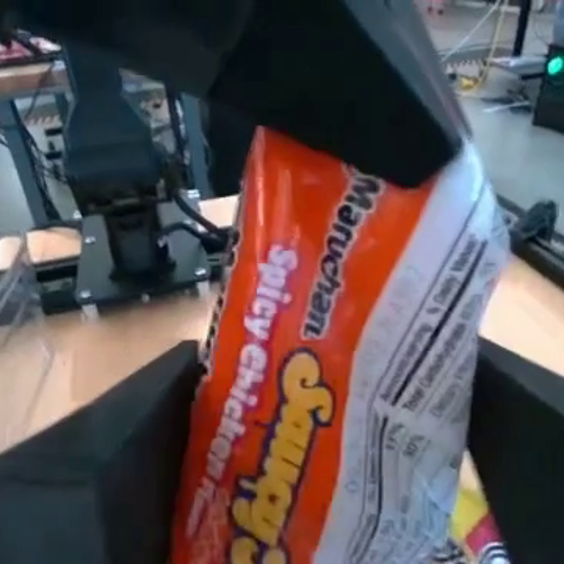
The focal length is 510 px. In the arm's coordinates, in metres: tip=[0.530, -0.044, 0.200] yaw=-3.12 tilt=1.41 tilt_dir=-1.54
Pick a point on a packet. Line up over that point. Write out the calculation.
Packet: pixel (368, 260)
Going straight down, the gripper lands at: (318, 370)
Offset right in the picture ~ 0.009 m
Offset up in the picture ~ -0.012 m, ignoring height (the point only appears above the landing spot because of the viewpoint)
Picture right, in the arm's axes = (cos(yaw), sin(yaw)) = (cos(-3.12), sin(-3.12)) = (-1.000, -0.022)
Picture up, in the arm's axes = (-sin(yaw), cos(yaw)) = (0.022, -1.000)
Move = offset right * picture right + offset up * picture up = 0.009 * (-1.000, -0.022) + (-0.012) * (0.022, -1.000) = (-0.009, 0.012) m
New position = tip + move = (0.530, -0.044) + (-0.009, 0.012) = (0.521, -0.032) m
Distance to move = sqrt((-0.009)**2 + 0.012**2) = 0.015 m
Lined up before moving (within 0.02 m)? 0.015 < 0.02, so yes
